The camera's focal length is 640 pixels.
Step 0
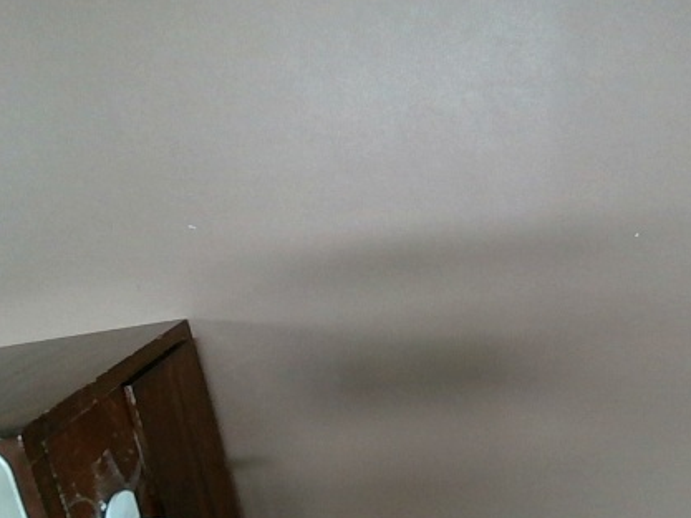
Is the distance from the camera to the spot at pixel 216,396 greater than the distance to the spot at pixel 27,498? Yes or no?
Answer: yes
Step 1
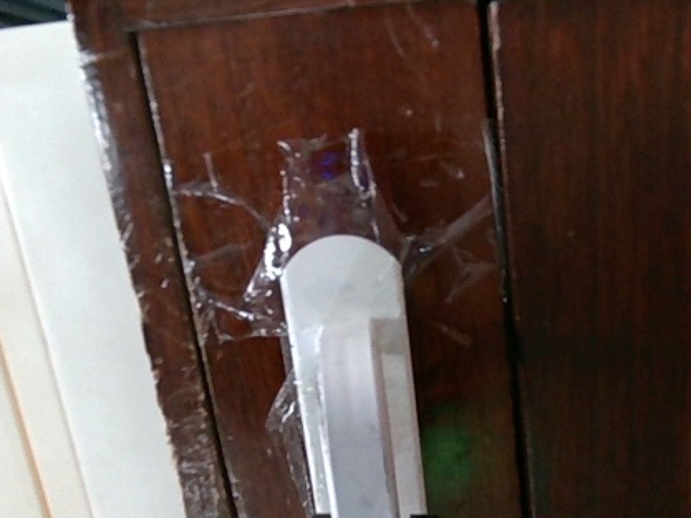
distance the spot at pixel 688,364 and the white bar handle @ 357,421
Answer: Somewhere around 3.8 inches.
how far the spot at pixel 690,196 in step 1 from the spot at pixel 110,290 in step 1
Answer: Around 6.0 inches, point to point.
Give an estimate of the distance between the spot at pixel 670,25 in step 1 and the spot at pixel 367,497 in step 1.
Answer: Best guess: 5.2 inches.
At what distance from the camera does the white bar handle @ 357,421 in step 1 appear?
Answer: Roughly 5.4 inches from the viewpoint.
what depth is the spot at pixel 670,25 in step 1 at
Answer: It's about 6.0 inches away.
